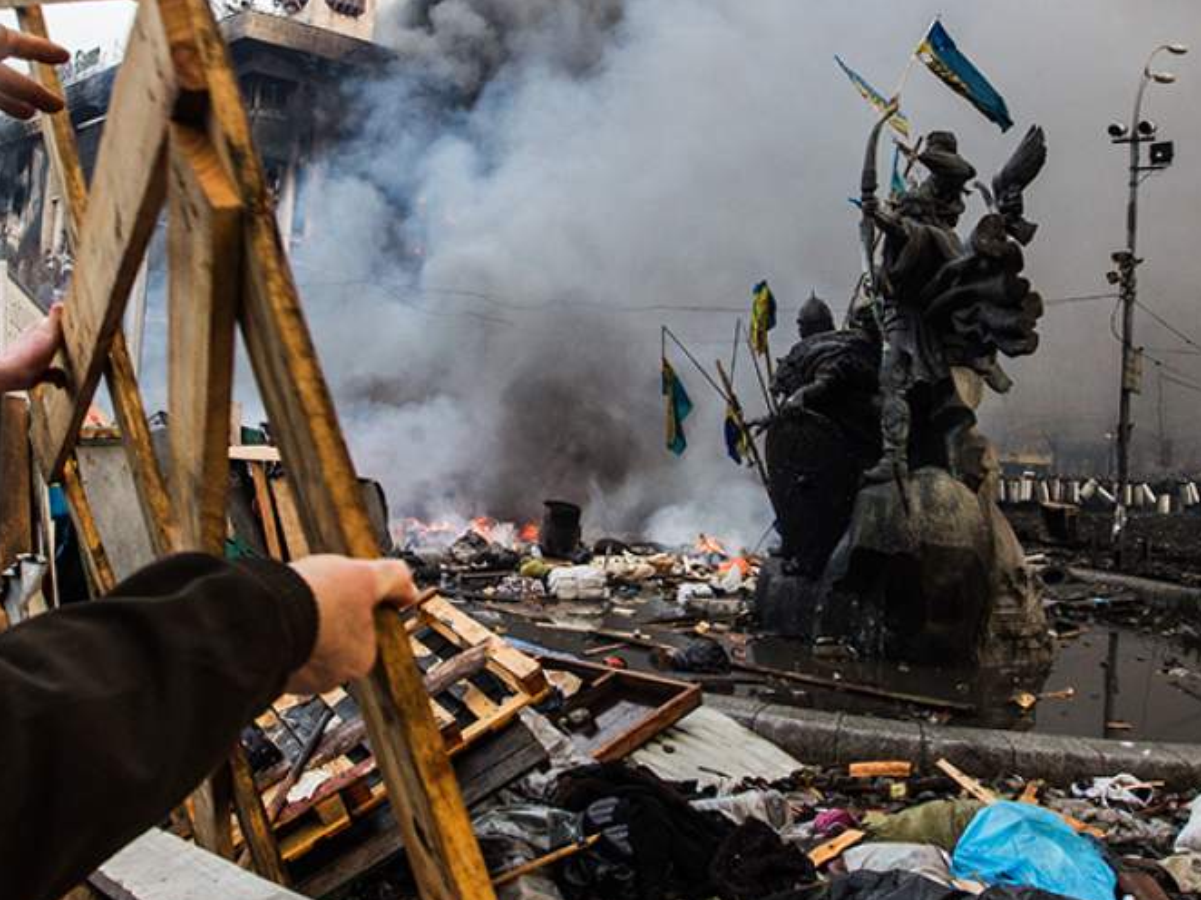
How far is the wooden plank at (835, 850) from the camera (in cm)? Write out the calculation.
Opposite edges: (810, 861), (864, 834)
Real size ≈ 25.5 cm
Size in the image = √((864 − 810)² + (861 − 834)²) = 60 px
Focal length ≈ 1140 px
Depth = focal length × real size / size in the image = 1140 × 25.5 / 60 = 484.5 cm
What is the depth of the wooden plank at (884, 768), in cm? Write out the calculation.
Opposite edges: (846, 769), (914, 769)
Real size ≈ 37.3 cm
Size in the image = 914 − 846 = 68 px
Depth = focal length × real size / size in the image = 1140 × 37.3 / 68 = 625.3 cm
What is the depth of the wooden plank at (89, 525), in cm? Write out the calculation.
Opposite edges: (65, 465), (106, 592)
Real size ≈ 33.2 cm
Size in the image = √((106 − 65)² + (592 − 465)²) = 133 px
Depth = focal length × real size / size in the image = 1140 × 33.2 / 133 = 284.6 cm
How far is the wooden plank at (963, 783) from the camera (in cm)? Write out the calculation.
Opposite edges: (935, 761), (996, 801)
Real size ≈ 38.0 cm
Size in the image = √((996 − 935)² + (801 − 761)²) = 73 px
Depth = focal length × real size / size in the image = 1140 × 38.0 / 73 = 593.4 cm
